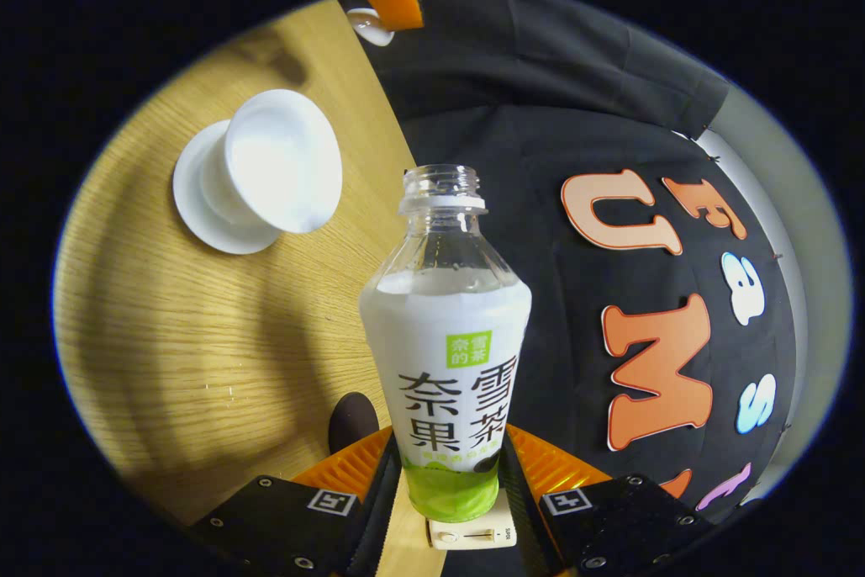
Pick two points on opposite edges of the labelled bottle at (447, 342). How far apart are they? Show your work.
True span ~ 5.2 cm
Endpoints: (364, 328), (519, 355)
Apparent span = sqrt((519 - 364)**2 + (355 - 328)**2) = 157 px
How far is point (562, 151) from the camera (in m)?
0.544
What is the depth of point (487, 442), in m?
0.100
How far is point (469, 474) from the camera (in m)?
0.102
